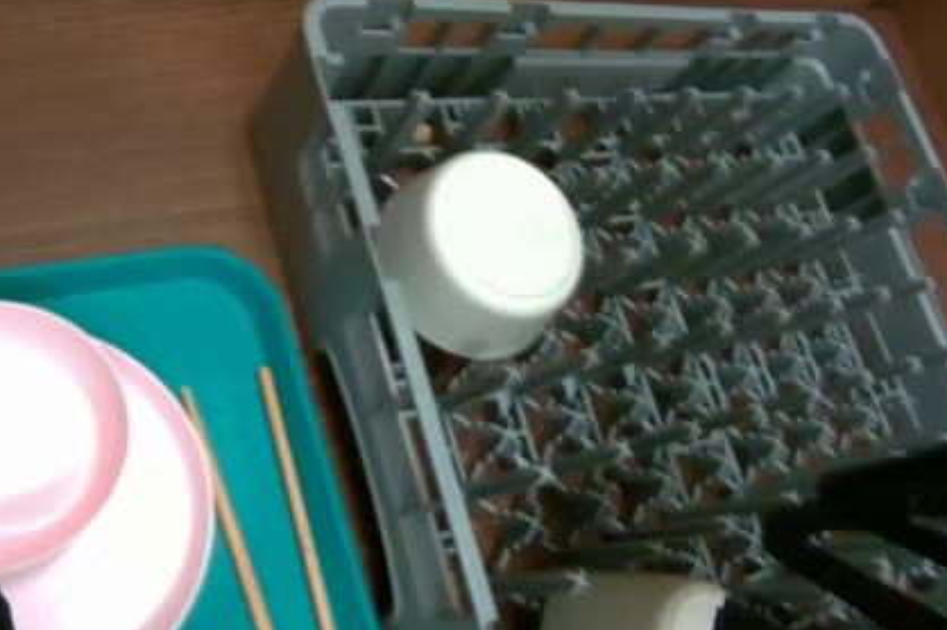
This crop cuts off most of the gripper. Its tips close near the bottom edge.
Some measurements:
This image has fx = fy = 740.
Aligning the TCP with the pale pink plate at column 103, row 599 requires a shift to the left.
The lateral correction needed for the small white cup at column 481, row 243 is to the right.
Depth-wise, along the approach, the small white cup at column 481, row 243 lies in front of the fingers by 30 cm.
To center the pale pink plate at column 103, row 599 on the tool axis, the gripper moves 13 cm left and 19 cm down.
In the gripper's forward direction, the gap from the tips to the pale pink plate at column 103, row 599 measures 20 cm.
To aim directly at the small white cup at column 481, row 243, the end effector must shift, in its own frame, down.
